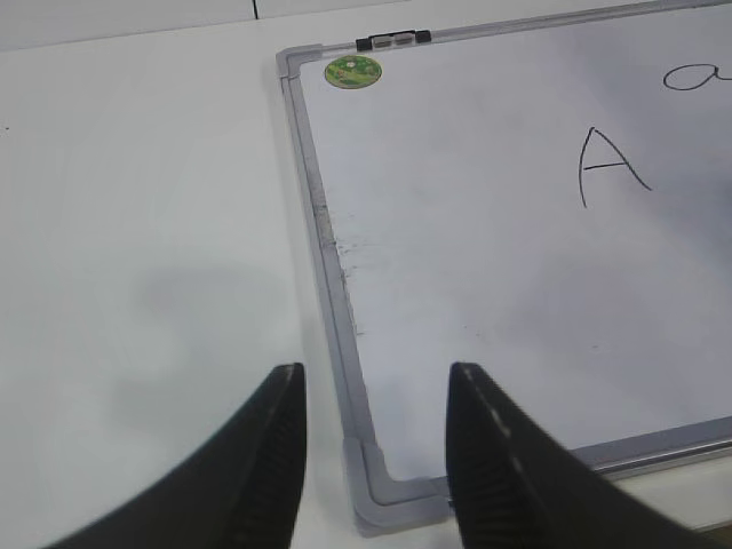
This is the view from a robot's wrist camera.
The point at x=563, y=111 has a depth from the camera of 494 mm.
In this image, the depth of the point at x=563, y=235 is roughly 402 mm.
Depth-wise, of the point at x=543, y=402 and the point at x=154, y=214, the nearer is the point at x=543, y=402.
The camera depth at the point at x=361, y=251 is 401 mm.
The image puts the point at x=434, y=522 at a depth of 287 mm.
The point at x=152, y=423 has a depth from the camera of 334 mm.
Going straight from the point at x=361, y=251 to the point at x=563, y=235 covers 144 mm.
